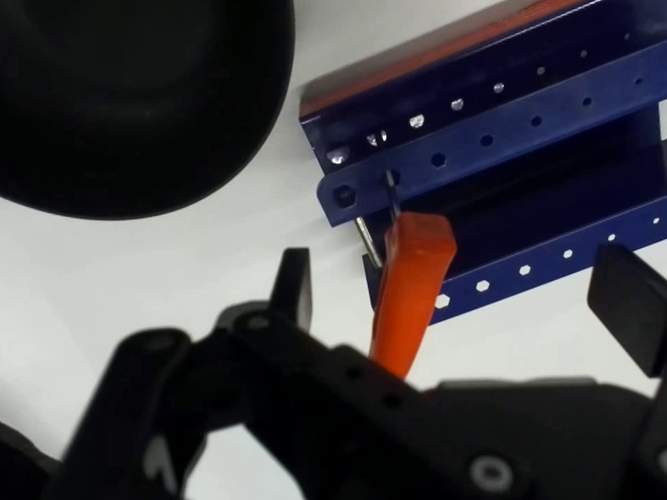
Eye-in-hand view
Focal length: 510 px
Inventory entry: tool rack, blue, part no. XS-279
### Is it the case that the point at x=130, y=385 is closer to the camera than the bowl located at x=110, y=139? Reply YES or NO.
YES

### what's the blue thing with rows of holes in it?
A tool rack or holder

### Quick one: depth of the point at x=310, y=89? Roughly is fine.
approximately 30 centimetres

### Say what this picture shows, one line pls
A wrist-camera view of a black gripper near an orange-handled tool and a blue perforated rack, with a black round dish or pan off to the side.

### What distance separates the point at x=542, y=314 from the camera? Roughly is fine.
approximately 38 centimetres

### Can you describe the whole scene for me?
A dark gripper reaches in from the bottom of the frame over a white surface. An orange-handled tool leans against a blue rack with rows of holes, and a round black dish or pan sits at the upper left.

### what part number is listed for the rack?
The rack's part number is listed as XS-279.

